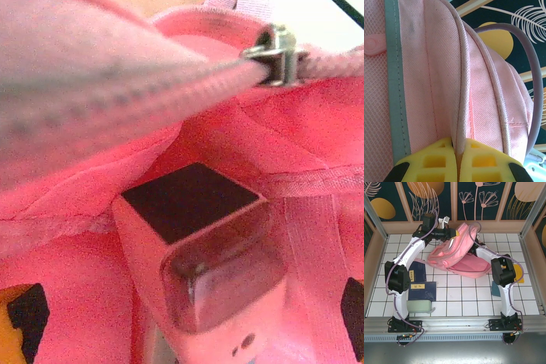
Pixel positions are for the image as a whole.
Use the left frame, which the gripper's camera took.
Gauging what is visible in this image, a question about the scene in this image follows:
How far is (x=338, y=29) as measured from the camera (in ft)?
0.546

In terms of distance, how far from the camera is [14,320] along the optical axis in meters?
0.078

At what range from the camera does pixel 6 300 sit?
0.078 meters

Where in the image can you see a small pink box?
[199,245]

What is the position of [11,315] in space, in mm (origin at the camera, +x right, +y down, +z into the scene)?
(-43, 34, 77)

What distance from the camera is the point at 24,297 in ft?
0.270

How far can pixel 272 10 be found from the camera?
0.200 metres

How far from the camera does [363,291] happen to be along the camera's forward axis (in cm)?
8.0

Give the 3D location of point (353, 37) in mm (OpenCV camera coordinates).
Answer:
(91, -76, 160)

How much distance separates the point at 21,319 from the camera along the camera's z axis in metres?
0.081

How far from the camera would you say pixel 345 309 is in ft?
0.295
